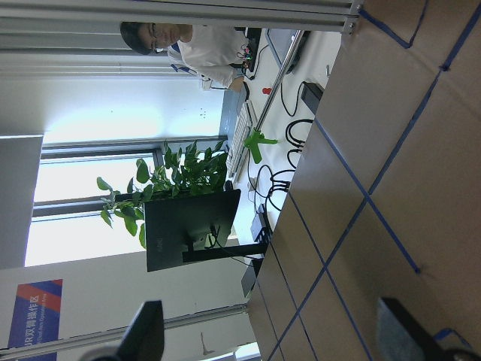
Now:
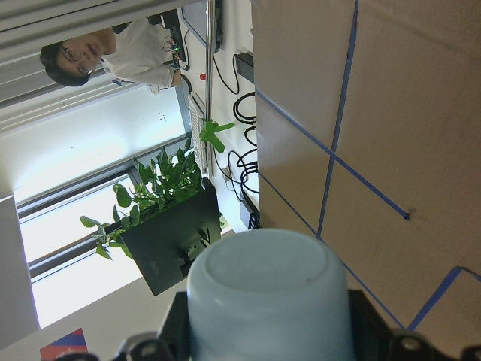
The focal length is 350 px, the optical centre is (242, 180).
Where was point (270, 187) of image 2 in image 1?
[294, 208]
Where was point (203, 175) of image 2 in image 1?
[228, 178]
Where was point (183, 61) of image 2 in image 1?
[251, 70]
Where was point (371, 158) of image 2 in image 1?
[402, 210]
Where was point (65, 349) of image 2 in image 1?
[41, 293]
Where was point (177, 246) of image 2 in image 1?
[187, 232]
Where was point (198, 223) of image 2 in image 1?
[213, 219]
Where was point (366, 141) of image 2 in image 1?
[403, 194]
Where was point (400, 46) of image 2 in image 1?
[462, 124]
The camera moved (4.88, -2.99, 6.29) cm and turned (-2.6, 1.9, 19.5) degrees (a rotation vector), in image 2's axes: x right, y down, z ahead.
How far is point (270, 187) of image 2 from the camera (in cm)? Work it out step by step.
Match in image 1: (294, 208)
Lens distortion: small
With the camera's turn undone = (294, 208) rotated by (2.6, -1.9, -19.5) degrees = (286, 175)
Disparity in x = 286 - 270 = 16 px
Pixels from centre = 286 - 242 = 44 px
Depth = (focal length · move right - pixels from centre · move ahead) / disparity = (350 · 4.88 - 44 · 6.29) / 16 = (1708 - 276.76) / 16 = 1431.24 / 16 = 89.5 cm
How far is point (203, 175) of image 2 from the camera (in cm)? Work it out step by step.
Match in image 1: (228, 178)
Lens distortion: small
With the camera's turn undone = (228, 178) rotated by (2.6, -1.9, -19.5) degrees = (214, 169)
Disparity in x = 214 - 203 = 11 px
Pixels from centre = 214 - 242 = -28 px
Depth = (focal length · move right - pixels from centre · move ahead) / disparity = (350 · 4.88 - (-28) · 6.29) / 11 = (1708 - (-176.12)) / 11 = 1884.12 / 11 = 171.3 cm
